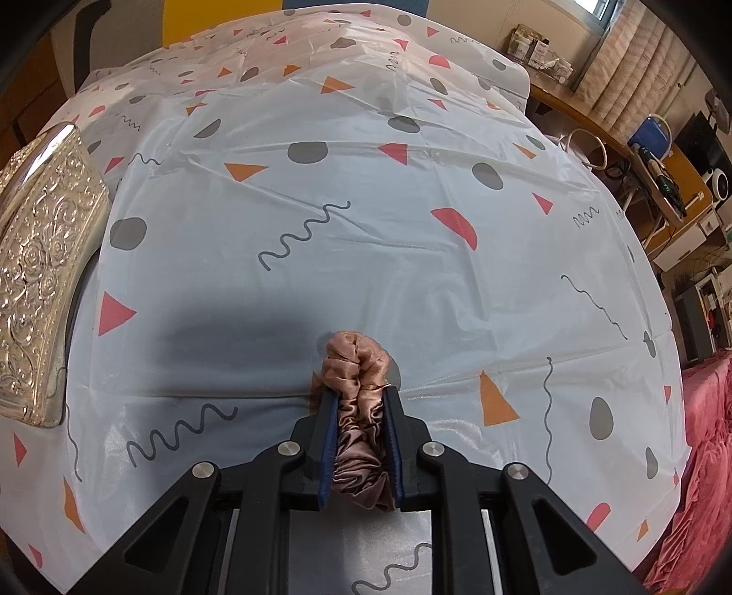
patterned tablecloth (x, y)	(366, 206)
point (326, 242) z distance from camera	16 cm
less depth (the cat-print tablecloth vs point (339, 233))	no cat-print tablecloth visible
